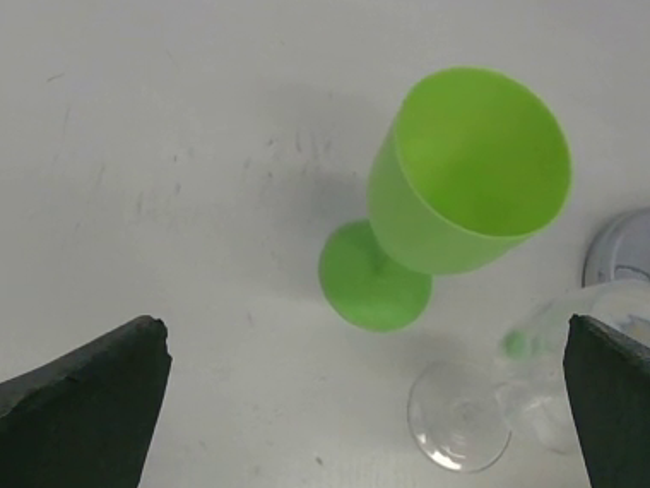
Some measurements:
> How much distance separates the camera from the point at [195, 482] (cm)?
Roughly 36.2 centimetres from the viewpoint.
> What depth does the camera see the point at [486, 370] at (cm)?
Estimated at 42.2 centimetres.
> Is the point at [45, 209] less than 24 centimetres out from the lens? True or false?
False.
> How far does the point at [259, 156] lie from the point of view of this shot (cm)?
44.5 centimetres or so.
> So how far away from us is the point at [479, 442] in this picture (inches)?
That's 15.9 inches.
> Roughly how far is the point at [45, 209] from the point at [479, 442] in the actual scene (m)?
0.293 metres or so.
